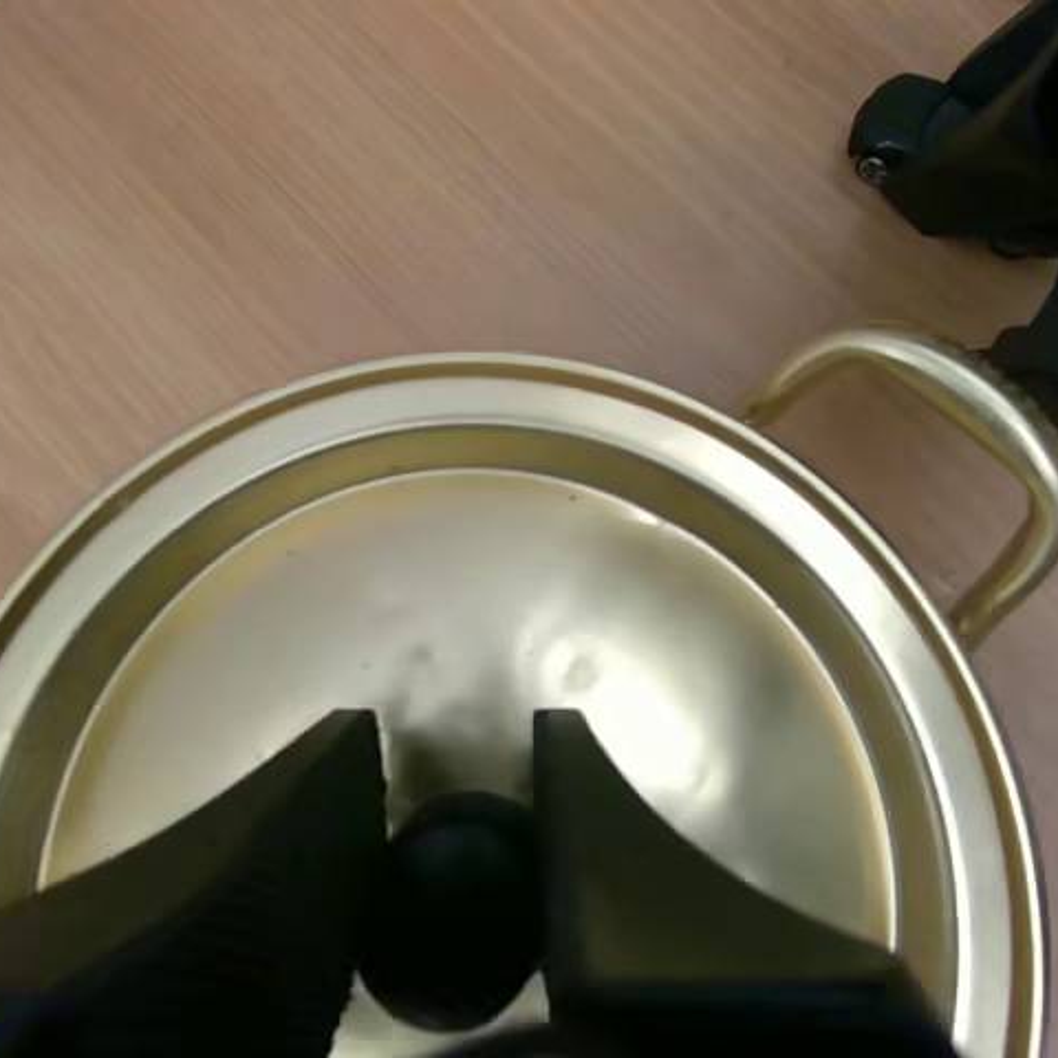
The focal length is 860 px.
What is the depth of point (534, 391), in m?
0.15
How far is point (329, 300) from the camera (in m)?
0.23
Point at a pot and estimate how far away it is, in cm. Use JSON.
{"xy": [452, 545], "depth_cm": 14.9}
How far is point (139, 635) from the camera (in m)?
0.15
